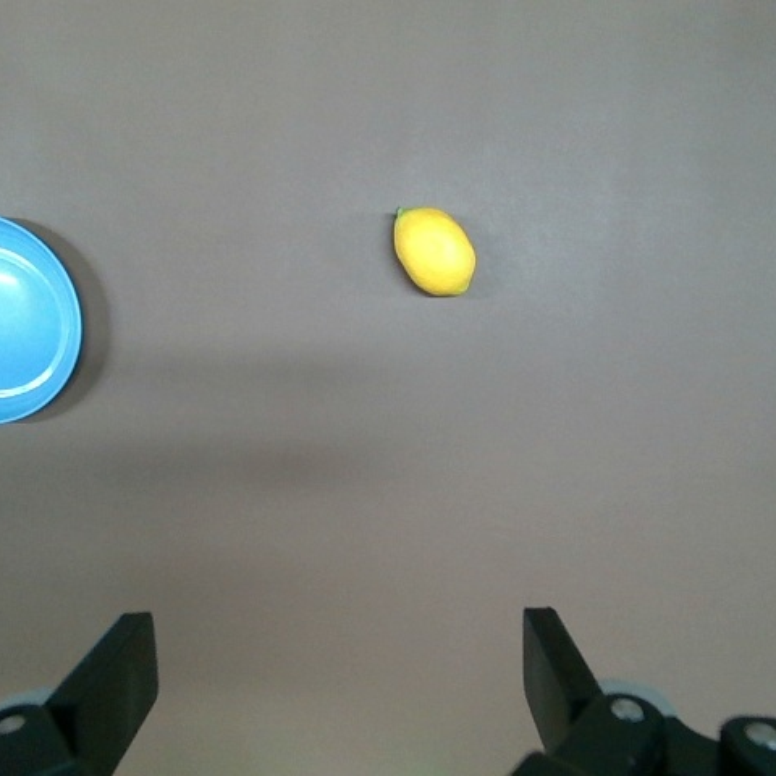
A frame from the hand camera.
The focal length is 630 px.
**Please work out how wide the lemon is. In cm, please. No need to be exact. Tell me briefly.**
It's about 7cm across.

